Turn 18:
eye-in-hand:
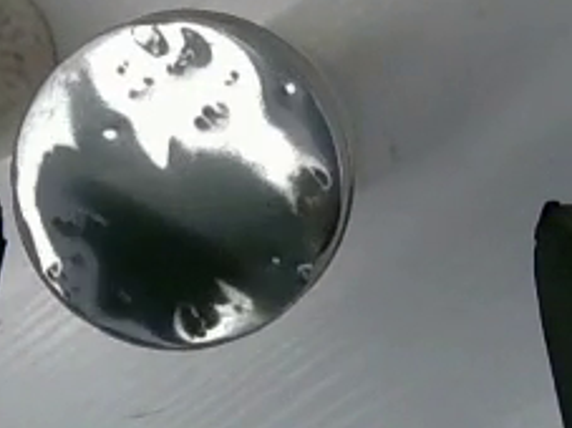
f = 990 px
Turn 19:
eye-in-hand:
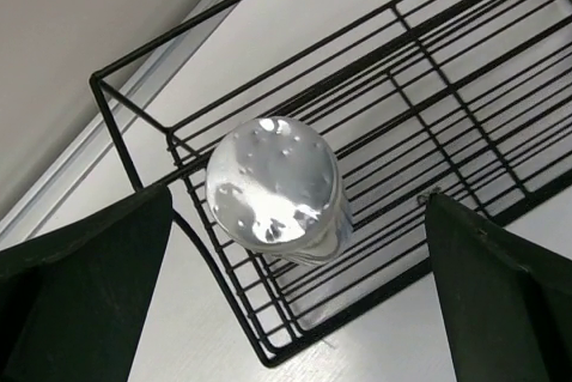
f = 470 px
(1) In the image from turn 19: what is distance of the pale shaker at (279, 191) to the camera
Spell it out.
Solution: Twenty centimetres.
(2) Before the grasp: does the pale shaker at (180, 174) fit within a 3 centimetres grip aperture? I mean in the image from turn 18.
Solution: No.
